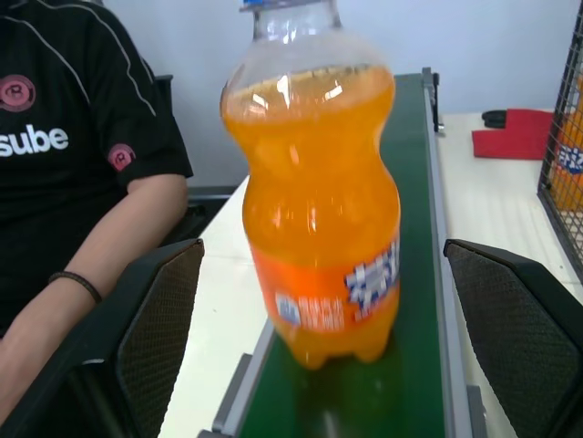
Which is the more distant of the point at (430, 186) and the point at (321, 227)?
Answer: Comparing the point at (321, 227) and the point at (430, 186), the more distant object is the point at (430, 186).
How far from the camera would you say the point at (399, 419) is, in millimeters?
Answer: The distance between the lens and the point at (399, 419) is 136 millimeters.
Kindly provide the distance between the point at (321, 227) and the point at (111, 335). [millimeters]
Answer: From the point at (321, 227) to the point at (111, 335) it is 81 millimeters.
